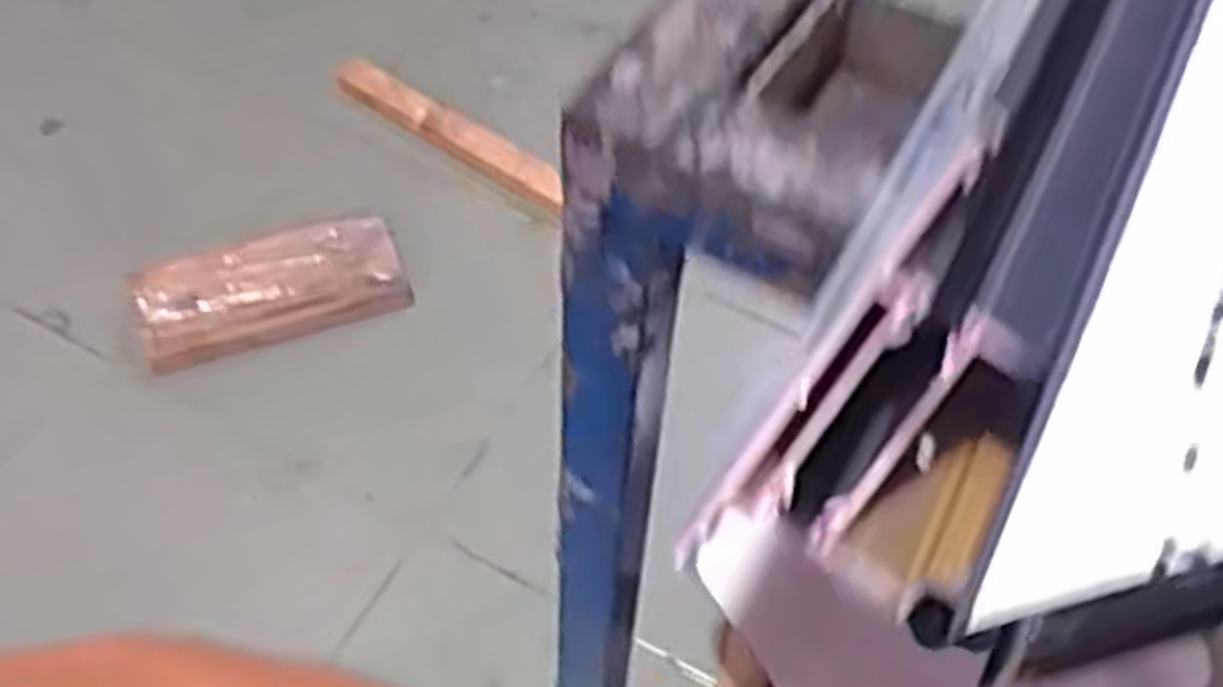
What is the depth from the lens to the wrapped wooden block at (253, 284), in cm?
139.2
